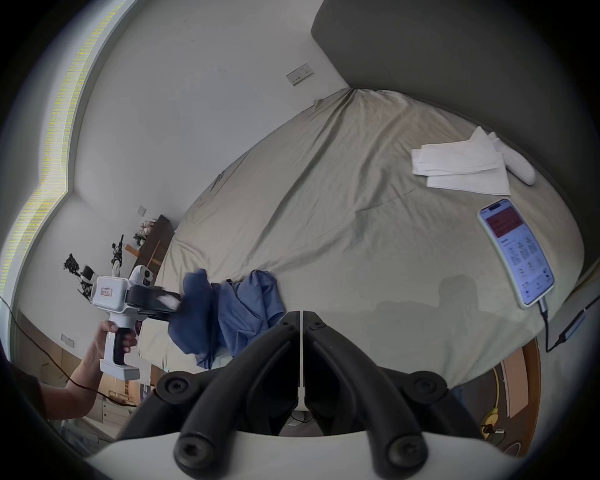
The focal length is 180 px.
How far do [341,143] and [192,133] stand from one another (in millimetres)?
1335

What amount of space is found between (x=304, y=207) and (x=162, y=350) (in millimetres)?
790

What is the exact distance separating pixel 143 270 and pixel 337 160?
0.525 m

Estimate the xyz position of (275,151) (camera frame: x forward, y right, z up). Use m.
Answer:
(0.830, -0.125, 0.452)

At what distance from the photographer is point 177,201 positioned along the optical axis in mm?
1618

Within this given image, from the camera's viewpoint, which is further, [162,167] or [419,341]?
[162,167]

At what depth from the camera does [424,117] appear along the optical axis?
1.057 ft

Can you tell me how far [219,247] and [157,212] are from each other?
183.9 centimetres

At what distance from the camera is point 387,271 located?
22.1 centimetres

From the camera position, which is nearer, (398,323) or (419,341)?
(419,341)

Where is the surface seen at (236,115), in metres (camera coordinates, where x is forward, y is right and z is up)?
(1.082, -0.482, 0.952)

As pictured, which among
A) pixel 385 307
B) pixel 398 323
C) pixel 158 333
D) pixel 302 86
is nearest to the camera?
pixel 398 323

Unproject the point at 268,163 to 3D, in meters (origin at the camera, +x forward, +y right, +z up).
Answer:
(0.771, -0.144, 0.359)

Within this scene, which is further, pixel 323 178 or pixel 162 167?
pixel 162 167

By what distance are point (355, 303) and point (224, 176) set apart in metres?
1.398

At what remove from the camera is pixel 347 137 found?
483mm

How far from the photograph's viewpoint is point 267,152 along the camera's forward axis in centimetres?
90.8

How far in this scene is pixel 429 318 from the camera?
0.512 feet

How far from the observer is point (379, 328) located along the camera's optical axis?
0.187m

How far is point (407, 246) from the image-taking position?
0.219 m

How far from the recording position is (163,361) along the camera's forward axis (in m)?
0.451

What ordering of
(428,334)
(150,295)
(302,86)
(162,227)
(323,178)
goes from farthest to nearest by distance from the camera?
(162,227), (302,86), (323,178), (150,295), (428,334)

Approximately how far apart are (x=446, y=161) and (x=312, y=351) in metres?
0.354
